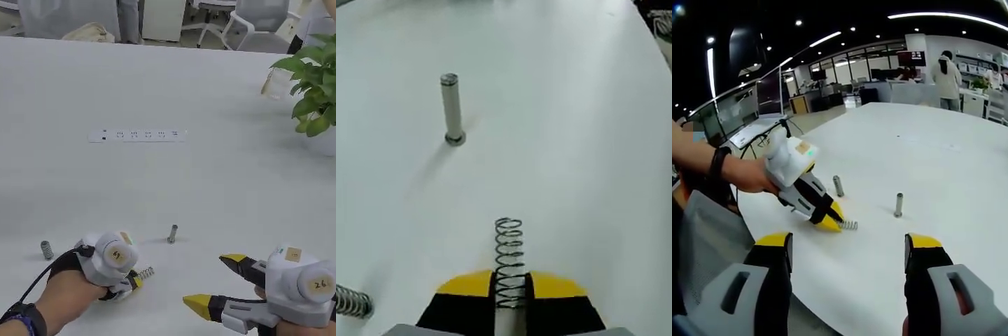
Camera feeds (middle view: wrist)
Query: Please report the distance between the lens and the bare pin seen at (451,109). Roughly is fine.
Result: I'd say 16 centimetres.
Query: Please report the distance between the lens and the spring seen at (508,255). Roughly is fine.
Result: I'd say 13 centimetres.
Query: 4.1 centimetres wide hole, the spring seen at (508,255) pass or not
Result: yep
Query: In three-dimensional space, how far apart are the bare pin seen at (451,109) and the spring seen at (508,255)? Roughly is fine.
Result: Roughly 10 centimetres.
